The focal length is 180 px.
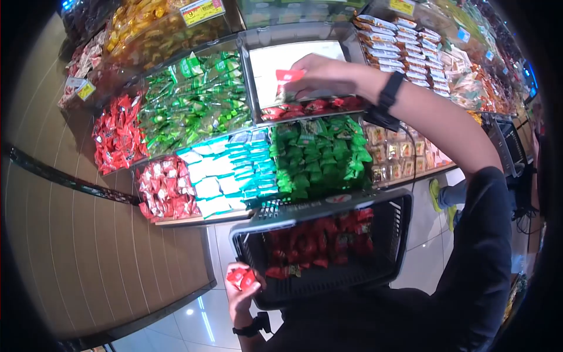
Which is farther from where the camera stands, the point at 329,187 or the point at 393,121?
the point at 329,187

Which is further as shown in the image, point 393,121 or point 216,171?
point 216,171

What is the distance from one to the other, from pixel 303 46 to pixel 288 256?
684 millimetres

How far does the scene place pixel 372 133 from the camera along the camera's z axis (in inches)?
20.41

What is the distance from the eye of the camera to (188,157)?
0.534 meters

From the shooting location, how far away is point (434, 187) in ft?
3.591

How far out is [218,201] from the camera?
1.901ft

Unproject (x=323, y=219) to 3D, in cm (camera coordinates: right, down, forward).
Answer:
(16.4, 15.0, 60.1)

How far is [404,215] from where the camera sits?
0.402 m

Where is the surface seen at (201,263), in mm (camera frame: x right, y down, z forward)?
(-486, 574, 1014)

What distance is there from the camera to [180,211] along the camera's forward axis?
0.603 metres

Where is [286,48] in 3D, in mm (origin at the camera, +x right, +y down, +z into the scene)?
(31, -365, 421)

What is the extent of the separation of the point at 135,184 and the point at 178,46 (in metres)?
0.567

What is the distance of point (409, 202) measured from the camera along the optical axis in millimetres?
379

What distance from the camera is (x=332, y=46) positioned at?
16.12 inches

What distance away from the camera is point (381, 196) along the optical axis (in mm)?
393

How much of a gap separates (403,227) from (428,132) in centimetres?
34.7

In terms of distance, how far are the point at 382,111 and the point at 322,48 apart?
1.060 ft

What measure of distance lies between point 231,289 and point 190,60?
574 millimetres

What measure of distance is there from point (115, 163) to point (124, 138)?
0.084m
